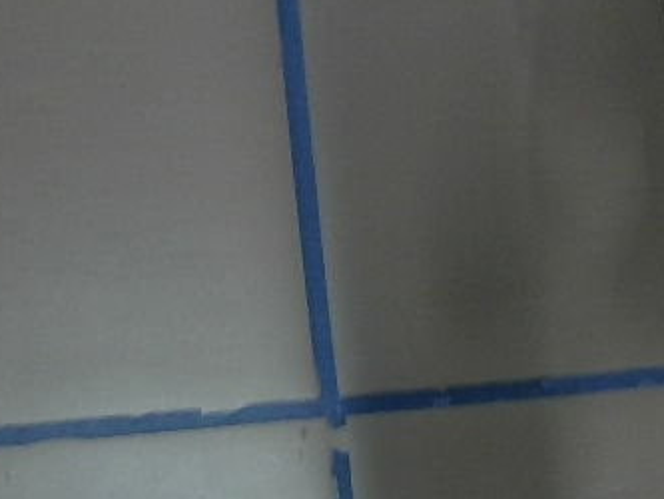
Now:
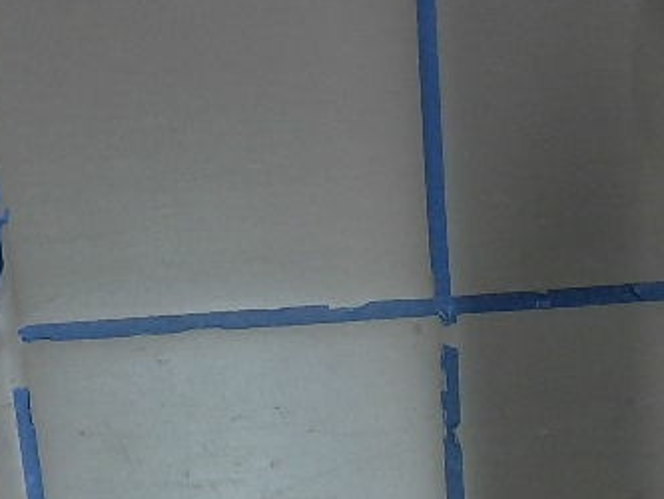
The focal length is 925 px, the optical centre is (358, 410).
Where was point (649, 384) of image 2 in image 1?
[563, 487]
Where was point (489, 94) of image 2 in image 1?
[372, 173]
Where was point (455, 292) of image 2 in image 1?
[343, 392]
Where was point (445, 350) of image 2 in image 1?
[335, 455]
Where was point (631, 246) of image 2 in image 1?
[536, 337]
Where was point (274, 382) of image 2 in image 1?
[142, 497]
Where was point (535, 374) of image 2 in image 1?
[437, 480]
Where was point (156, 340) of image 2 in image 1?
[5, 454]
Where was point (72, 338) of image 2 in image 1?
out of view
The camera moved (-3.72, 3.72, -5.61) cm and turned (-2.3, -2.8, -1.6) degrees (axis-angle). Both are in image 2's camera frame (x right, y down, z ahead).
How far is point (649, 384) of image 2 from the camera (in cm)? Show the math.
In image 1: (563, 487)
Lens distortion: small
Without the rotation = (563, 487) rotated by (2.3, 2.8, 1.6) degrees = (609, 457)
Shift in y = 457 - 384 = 73 px
Pixels from centre = 457 - 410 = 47 px
Depth = (focal length * move down - pixels from centre * move ahead) / shift = (925 * 3.72 - 47 * (-5.61)) / 73 = (3441 - (-263.67)) / 73 = 3704.67 / 73 = 50.7 cm
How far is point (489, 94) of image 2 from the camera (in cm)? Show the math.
In image 1: (372, 173)
Lens distortion: small
Without the rotation = (372, 173) rotated by (2.3, 2.8, 1.6) degrees = (425, 134)
Shift in x = 425 - 489 = -64 px
Pixels from centre = 425 - 358 = 67 px
Depth = (focal length * move right - pixels from centre * move ahead) / shift = (925 * (-3.72) - 67 * (-5.61)) / (-64) = (-3441 - (-375.87)) / (-64) = -3065.13 / (-64) = 47.9 cm
